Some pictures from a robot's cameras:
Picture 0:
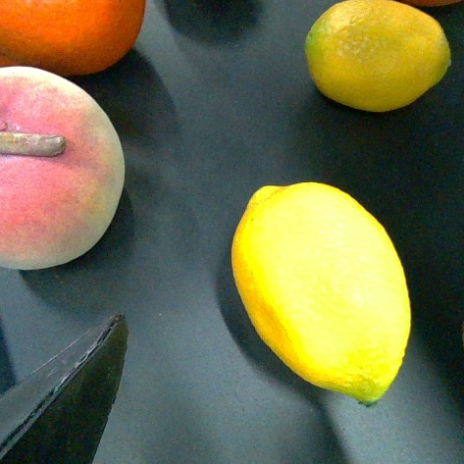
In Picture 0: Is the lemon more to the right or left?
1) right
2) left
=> 1
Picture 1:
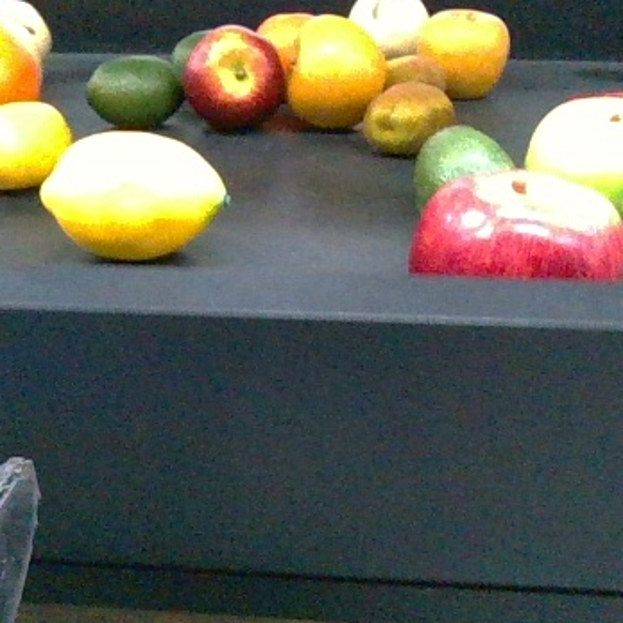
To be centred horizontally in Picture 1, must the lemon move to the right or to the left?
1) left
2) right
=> 2
